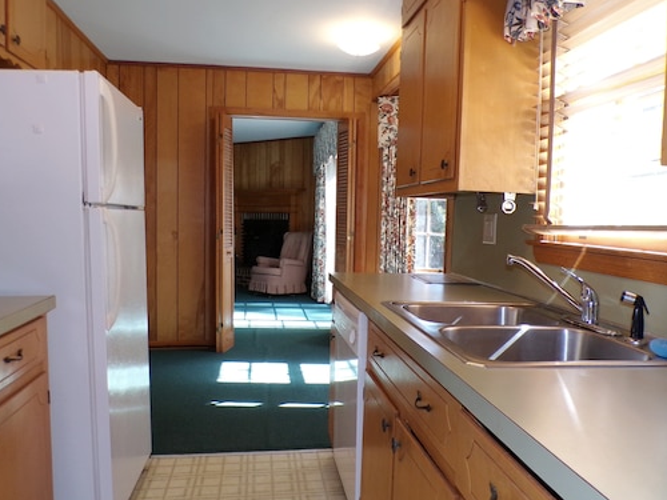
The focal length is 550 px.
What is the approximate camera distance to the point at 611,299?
1512mm

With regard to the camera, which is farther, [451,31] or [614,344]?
[451,31]

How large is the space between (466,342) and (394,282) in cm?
96

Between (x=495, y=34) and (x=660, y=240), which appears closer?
(x=660, y=240)

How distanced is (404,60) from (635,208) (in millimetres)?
1415

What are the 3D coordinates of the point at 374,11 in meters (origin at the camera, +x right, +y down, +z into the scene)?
(0.26, -1.49, 3.43)

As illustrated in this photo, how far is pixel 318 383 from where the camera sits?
3886 mm

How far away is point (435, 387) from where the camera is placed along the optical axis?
1153 millimetres

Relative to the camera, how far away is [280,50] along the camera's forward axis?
4.27m

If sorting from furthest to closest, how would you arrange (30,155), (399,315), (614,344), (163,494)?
(163,494)
(30,155)
(399,315)
(614,344)

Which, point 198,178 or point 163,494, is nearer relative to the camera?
point 163,494

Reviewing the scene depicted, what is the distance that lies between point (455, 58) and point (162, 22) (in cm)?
255

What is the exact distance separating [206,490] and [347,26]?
2919 millimetres

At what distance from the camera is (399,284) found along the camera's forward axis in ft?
7.78

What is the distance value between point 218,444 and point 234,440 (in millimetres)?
89

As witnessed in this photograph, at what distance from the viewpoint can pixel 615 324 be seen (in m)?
1.50

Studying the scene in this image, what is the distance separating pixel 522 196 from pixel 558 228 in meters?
0.57

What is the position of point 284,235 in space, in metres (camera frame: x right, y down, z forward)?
(-0.75, -0.23, 8.66)

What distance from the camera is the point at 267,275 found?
8047mm

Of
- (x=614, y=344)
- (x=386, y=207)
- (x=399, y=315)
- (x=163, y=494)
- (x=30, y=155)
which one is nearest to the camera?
(x=614, y=344)

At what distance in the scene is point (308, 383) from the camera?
3.88m

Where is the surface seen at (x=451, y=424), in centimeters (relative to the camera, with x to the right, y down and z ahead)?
(23, 34, 106)

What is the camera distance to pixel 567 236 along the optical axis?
1.82 metres
